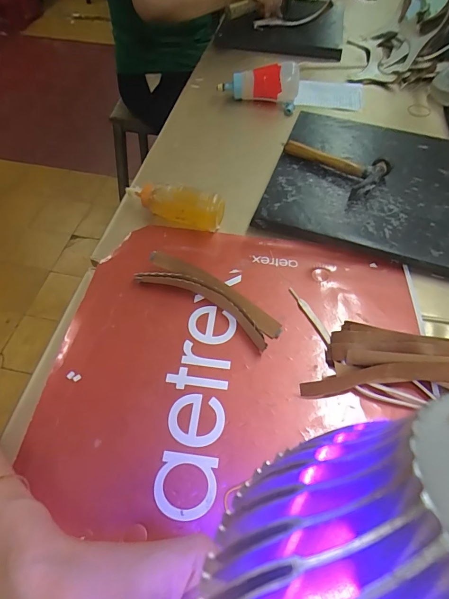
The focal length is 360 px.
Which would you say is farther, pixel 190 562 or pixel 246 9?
pixel 246 9

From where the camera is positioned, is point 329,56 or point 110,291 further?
point 329,56

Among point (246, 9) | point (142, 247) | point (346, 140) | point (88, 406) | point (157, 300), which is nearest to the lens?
point (88, 406)

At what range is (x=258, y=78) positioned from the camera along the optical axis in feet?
2.232

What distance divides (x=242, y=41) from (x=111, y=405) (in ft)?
3.022

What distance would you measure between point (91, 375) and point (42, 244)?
1.251 m

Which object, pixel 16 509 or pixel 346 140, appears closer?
pixel 16 509

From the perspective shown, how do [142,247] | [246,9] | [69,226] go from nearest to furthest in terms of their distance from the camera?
[142,247]
[246,9]
[69,226]

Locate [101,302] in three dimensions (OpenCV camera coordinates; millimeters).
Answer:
(-149, 3, 432)

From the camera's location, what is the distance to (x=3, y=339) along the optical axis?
3.903 ft

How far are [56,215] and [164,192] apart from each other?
120.8cm

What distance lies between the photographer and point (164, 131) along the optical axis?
0.627 meters

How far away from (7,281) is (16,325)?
0.973 feet

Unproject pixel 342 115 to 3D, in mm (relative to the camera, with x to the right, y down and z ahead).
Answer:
(219, -340, 661)

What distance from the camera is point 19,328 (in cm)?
122.6

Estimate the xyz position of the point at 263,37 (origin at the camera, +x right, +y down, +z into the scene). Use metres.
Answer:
(0.096, -0.654, 0.892)

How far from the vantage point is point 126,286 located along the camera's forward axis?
1.457 feet

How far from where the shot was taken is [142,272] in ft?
1.457

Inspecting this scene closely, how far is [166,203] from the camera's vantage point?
1.616 ft

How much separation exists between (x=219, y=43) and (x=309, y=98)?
29.7cm

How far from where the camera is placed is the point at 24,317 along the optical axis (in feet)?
4.086

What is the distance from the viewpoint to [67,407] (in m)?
0.358

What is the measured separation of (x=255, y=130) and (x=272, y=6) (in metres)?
0.397
